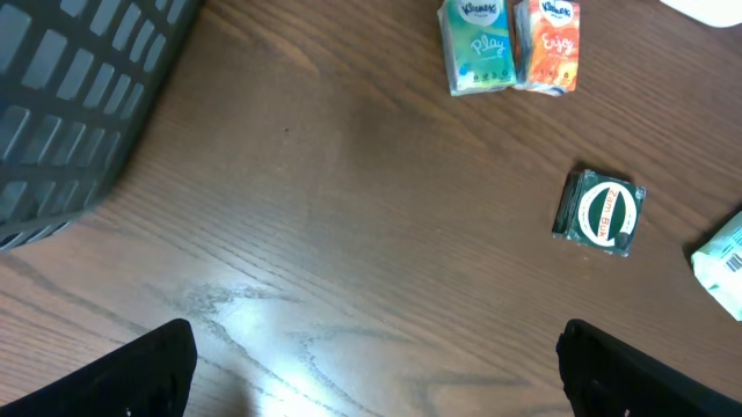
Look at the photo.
Q: the 3d offset from hand to the printed packet located at (547,17) in hand frame
Report lengths in centimeters.
A: 14.1cm to the right, 7.9cm up, 26.9cm forward.
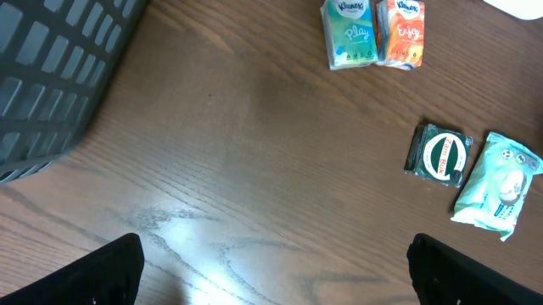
Q: the 3d offset from hand to the printed packet located at (400,13) in hand frame
Report lengths in centimeters.
A: 14.1cm to the right, 7.9cm up, 26.9cm forward.
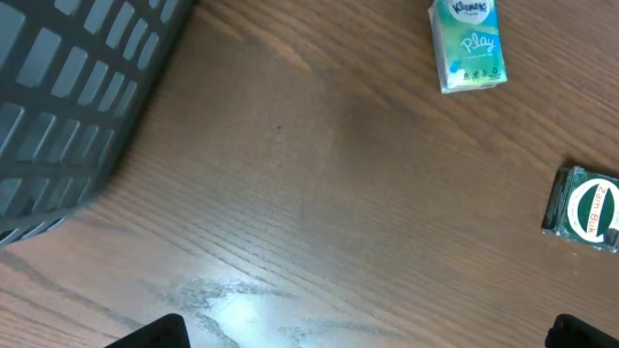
Q: the 3d offset from hand to the mint-green crinkled plastic packet in hand frame
Report lengths in centimeters.
A: 8.3cm to the right, 5.7cm up, 25.5cm forward.
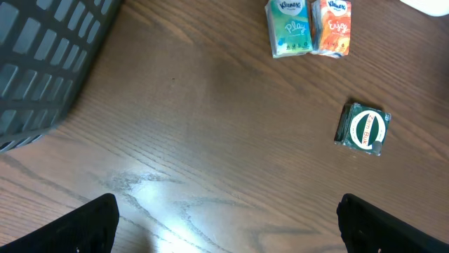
Q: the 3d offset from hand to the printed packet located at (331,10) in hand frame
Report lengths in centimeters.
A: 14.0cm to the right, 7.9cm up, 26.9cm forward.
